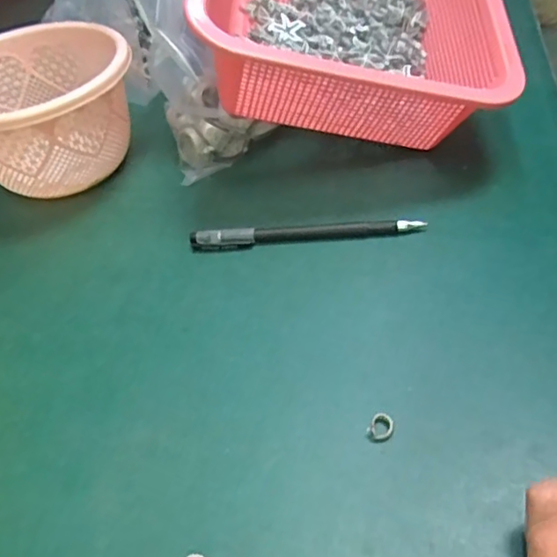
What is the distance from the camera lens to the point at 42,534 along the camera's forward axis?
0.260 m

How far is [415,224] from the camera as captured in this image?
14.31 inches

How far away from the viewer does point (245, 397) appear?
29.8 centimetres

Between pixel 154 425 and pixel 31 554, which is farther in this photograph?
pixel 154 425

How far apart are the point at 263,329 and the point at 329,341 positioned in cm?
3.9

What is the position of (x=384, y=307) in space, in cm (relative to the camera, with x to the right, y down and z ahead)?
(6.2, 1.7, 32.9)

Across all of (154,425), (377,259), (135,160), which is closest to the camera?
(154,425)

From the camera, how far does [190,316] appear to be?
13.38 inches

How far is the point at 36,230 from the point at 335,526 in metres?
0.304

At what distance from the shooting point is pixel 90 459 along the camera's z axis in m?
0.282

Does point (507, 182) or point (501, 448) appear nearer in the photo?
point (501, 448)

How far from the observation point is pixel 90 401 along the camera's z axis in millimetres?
307

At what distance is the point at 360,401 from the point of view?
0.943 feet

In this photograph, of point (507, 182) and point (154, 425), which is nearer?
point (154, 425)

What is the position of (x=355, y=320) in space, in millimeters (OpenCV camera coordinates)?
(44, 24, 324)

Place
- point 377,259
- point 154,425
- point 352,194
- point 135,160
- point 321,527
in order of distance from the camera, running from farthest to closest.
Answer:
point 135,160 → point 352,194 → point 377,259 → point 154,425 → point 321,527

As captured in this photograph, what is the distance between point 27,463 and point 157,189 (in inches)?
8.70

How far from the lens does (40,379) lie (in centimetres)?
32.2

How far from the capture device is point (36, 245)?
0.408 metres

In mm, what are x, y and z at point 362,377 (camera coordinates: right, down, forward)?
(45, 53, 298)

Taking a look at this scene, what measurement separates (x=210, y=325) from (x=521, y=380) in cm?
17.3

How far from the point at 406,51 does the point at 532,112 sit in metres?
0.110

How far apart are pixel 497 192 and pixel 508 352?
0.421 ft
